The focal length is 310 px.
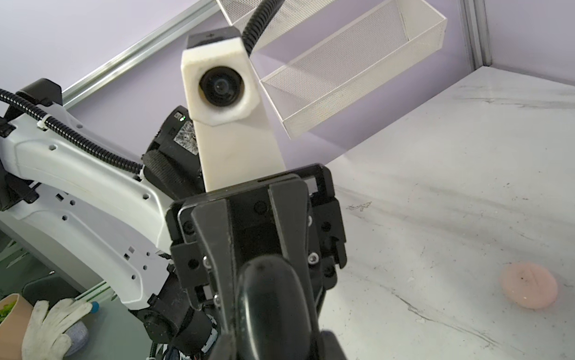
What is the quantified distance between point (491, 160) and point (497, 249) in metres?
0.166

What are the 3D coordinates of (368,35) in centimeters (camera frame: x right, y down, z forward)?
(16.6, -27.8, 64.4)

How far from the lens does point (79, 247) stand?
1.210 ft

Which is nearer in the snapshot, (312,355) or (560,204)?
(312,355)

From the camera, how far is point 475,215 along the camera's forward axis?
46.4 cm

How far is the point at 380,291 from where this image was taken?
17.56 inches

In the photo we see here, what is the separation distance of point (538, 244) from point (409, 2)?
0.442 m

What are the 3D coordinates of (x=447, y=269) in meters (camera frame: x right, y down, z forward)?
(0.211, 0.110, 0.426)

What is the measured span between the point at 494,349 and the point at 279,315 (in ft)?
1.199

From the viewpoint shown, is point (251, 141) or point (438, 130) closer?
point (251, 141)

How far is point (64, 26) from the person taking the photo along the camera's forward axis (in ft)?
1.765

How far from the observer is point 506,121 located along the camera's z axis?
56.5 centimetres

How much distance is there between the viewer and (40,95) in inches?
12.72

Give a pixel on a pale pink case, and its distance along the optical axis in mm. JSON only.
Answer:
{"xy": [527, 286], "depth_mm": 367}

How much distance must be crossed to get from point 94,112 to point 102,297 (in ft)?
1.444

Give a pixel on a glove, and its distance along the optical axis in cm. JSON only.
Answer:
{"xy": [46, 344], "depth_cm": 64.7}

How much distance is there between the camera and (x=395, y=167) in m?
0.615

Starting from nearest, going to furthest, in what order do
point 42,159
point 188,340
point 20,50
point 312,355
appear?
point 312,355, point 42,159, point 188,340, point 20,50

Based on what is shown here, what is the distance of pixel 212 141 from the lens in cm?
16.8
